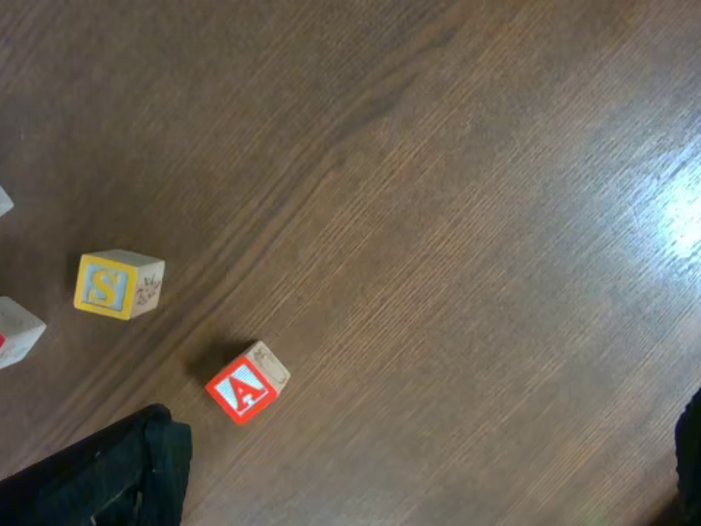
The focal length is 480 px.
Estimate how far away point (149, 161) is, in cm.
27.6
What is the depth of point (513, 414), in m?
0.300
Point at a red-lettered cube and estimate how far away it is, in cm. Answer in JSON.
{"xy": [249, 382], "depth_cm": 26.2}
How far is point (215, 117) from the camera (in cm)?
27.4
